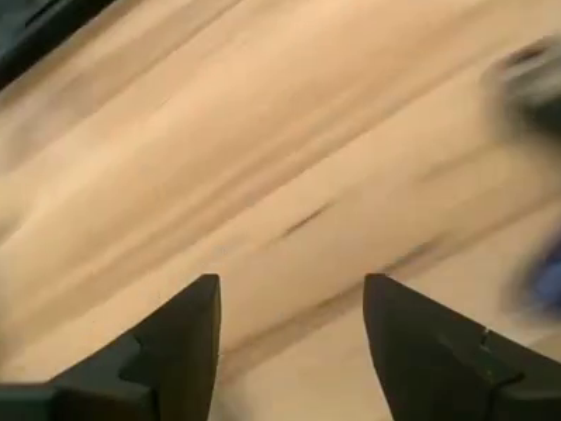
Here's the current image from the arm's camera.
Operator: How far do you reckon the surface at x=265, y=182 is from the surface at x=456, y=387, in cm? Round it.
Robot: 18 centimeters
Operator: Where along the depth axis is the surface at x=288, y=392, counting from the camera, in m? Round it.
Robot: 0.21 meters
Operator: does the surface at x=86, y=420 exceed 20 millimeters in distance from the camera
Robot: Yes
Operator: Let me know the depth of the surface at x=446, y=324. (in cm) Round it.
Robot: 8 centimeters
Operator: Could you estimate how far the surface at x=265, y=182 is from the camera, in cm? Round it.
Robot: 24 centimeters
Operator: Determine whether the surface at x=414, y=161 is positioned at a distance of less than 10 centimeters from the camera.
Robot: No
